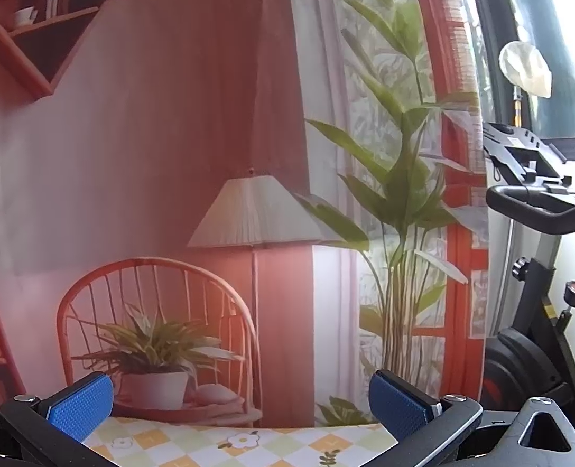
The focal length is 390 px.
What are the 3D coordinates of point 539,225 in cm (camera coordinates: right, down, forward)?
(38.5, -2.4, 51.2)

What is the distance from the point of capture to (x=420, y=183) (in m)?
0.756

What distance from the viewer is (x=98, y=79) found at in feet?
2.086

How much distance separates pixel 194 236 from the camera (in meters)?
0.705

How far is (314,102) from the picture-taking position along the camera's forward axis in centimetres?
70.9

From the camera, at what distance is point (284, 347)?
771 millimetres

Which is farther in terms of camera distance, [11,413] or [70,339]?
[70,339]

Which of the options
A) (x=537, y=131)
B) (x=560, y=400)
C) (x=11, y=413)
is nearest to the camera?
(x=11, y=413)

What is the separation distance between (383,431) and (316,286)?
0.304 m

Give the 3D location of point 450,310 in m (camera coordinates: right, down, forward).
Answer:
(0.353, 0.155, 0.786)

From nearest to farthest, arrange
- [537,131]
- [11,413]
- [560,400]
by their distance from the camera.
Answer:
[11,413]
[560,400]
[537,131]

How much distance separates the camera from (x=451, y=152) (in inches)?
29.76

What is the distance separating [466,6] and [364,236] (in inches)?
46.23

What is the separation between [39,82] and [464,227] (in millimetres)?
899

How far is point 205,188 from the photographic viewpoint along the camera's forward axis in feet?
2.282

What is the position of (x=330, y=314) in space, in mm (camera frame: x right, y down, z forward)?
(87, 158, 771)

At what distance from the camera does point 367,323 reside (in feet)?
2.565

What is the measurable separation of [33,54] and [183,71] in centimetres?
31.4

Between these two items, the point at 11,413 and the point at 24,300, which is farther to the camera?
the point at 24,300

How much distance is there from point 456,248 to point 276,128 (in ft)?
1.430

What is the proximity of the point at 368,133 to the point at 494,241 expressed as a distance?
687mm

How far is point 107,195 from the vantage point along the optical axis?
0.668 metres

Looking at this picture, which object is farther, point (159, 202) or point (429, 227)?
point (429, 227)
